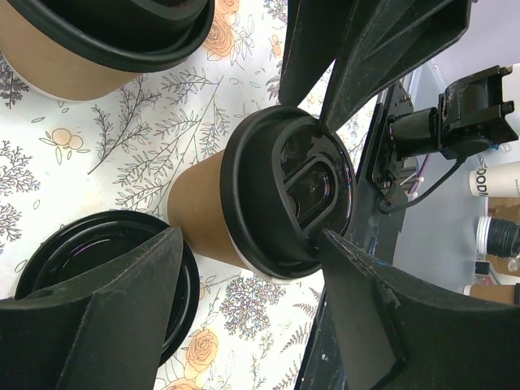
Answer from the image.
Query: left or right to line up w/ the takeout coffee cup seen at x=67, y=64? Reply in plain English.
Result: Confirmed: left.
Query: does the gripper's pointing line pass within 0.04 m of the black lid seen at x=288, y=179
Result: Yes
Query: Is the takeout coffee cup seen at x=67, y=64 still farther away than 0.1 m along the line the tool tip is pointing?
Result: No
